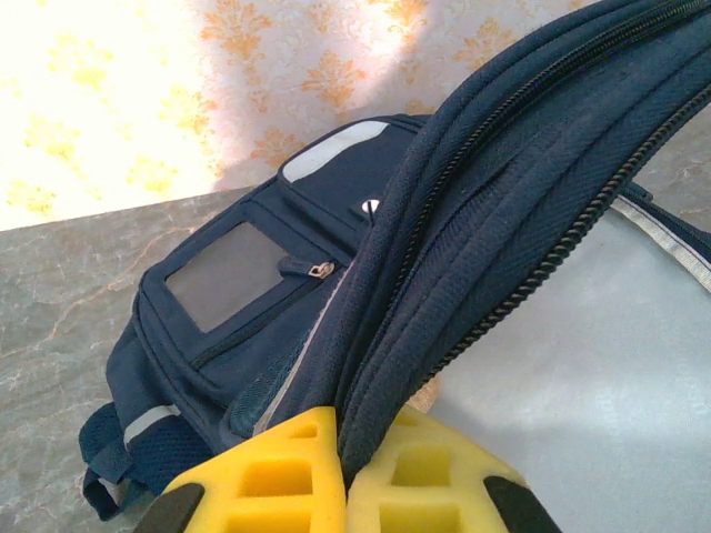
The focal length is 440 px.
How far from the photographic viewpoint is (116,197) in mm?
488

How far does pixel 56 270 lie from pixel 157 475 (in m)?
0.305

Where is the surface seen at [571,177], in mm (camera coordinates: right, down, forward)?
(33, -14, 65)

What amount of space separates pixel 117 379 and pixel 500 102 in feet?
1.000

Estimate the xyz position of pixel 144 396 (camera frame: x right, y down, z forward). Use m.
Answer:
(-0.132, 0.084, 0.280)

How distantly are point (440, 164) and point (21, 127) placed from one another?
19.26 inches

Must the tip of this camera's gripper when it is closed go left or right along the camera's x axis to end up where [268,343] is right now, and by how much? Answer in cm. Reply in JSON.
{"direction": "left", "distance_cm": 5.2}

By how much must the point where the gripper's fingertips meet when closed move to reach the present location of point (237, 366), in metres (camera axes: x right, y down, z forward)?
(-0.070, 0.026, 0.173)

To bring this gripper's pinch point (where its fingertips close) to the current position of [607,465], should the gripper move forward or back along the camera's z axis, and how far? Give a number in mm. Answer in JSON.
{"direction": "forward", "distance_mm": 141}

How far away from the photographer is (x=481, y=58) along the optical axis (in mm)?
396

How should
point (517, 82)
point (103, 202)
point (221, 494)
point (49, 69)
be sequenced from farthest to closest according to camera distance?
1. point (103, 202)
2. point (49, 69)
3. point (517, 82)
4. point (221, 494)

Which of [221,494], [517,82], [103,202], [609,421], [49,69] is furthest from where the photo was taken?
[103,202]

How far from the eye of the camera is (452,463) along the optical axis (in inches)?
2.63

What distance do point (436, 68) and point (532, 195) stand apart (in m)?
0.382

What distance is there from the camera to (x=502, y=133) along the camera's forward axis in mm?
82

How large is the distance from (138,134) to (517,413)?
41.9 cm

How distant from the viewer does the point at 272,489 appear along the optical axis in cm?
6.9

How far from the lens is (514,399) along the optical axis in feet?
0.864

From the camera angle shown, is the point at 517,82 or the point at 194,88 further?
the point at 194,88

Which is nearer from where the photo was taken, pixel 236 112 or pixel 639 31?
pixel 639 31

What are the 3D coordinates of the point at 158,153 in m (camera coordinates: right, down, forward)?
(-0.199, -0.118, 0.450)

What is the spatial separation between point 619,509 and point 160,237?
44.0cm

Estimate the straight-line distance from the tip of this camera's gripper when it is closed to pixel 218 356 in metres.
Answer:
0.202

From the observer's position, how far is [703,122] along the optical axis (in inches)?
16.83

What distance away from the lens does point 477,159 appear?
8.2 centimetres

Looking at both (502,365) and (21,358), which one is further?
(21,358)

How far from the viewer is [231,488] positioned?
0.062 m
